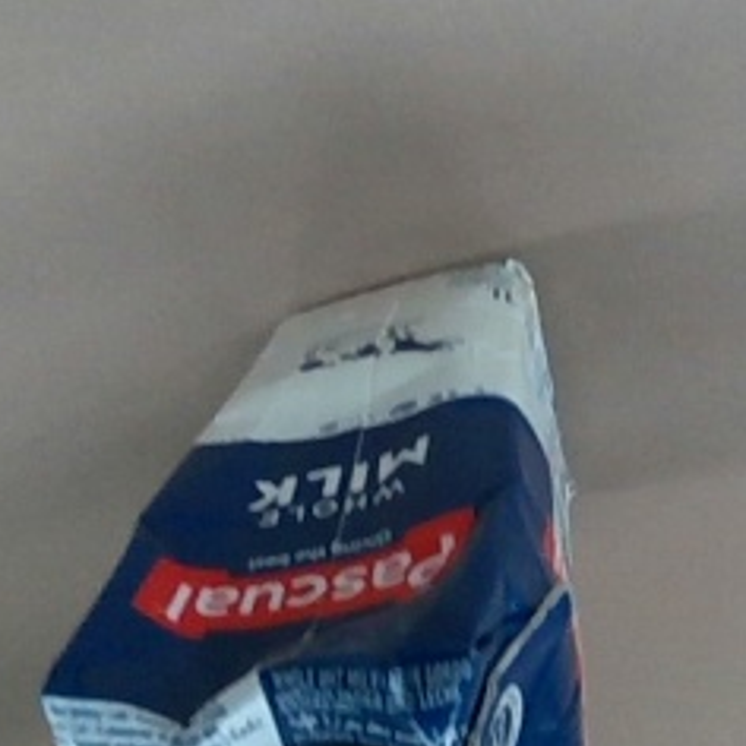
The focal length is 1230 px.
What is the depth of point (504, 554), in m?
0.191
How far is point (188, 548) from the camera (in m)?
0.213
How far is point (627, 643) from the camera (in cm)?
39.0
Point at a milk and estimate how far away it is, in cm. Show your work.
Location: (346, 640)
Edge pixels: (46, 711), (574, 610)
Span in the image = sqrt((574 - 46)**2 + (711 - 610)**2) = 538 px
Actual span ~ 8.2 cm
Distance = focal length * actual span / span in the image = 1230 * 8.2 / 538 = 18.7 cm
